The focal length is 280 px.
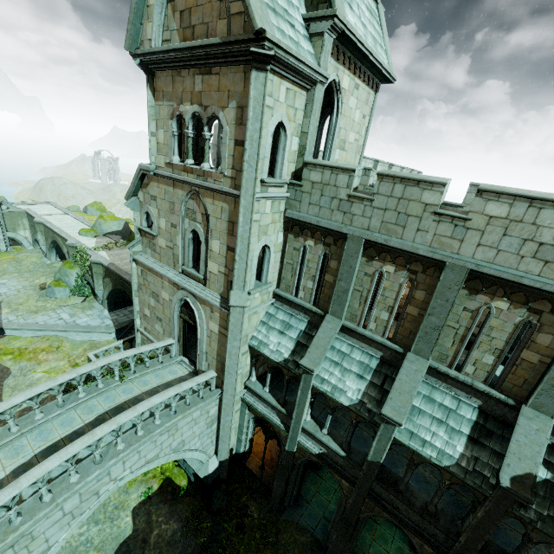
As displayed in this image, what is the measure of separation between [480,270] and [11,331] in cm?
3086

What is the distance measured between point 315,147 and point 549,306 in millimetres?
13407

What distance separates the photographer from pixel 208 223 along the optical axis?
10883 mm

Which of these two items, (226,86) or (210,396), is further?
(210,396)

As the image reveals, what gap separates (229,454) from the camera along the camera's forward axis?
15242mm

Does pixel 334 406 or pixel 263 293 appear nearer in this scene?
pixel 334 406

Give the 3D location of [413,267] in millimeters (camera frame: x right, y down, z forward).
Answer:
(4484, -299, 9109)

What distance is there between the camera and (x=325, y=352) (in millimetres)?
10617

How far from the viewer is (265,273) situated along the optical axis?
12.0 metres

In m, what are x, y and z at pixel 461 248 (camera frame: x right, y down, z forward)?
(5.34, -0.81, 8.00)

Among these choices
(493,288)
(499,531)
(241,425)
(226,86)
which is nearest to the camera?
(493,288)

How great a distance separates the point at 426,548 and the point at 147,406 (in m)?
11.0

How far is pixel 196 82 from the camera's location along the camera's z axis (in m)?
9.55

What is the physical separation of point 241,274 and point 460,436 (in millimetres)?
8862

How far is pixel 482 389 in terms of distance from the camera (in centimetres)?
855

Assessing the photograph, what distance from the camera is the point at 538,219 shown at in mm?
6891

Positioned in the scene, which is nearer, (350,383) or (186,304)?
(350,383)

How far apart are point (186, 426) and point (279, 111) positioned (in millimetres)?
12624

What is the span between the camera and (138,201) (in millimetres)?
13602

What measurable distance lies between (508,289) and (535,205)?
2.28m

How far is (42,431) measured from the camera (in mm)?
9773

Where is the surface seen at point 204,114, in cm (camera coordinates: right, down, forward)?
(-251, -564, 962)

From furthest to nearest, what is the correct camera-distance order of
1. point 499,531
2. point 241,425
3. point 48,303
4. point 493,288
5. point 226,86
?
1. point 48,303
2. point 241,425
3. point 499,531
4. point 226,86
5. point 493,288
